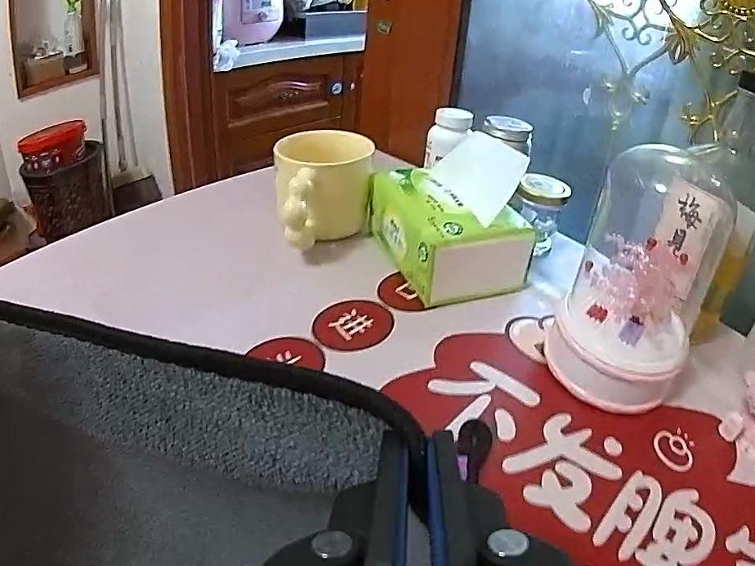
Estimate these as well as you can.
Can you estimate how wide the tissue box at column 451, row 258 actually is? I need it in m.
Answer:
0.082 meters
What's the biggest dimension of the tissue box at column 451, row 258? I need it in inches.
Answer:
5.8 inches
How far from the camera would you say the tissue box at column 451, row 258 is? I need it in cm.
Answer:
37.8 centimeters
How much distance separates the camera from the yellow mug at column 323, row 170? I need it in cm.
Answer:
40.9 centimeters
